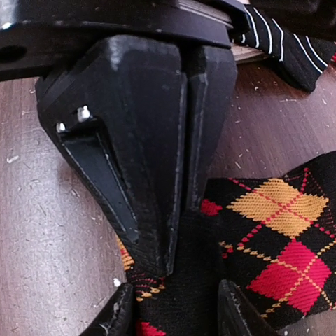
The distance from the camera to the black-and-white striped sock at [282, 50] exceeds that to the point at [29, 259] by 6 cm.
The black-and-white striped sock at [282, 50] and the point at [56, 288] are 21 cm apart.
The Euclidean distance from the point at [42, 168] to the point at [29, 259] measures 5 cm.
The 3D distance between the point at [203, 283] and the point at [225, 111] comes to 6 cm.
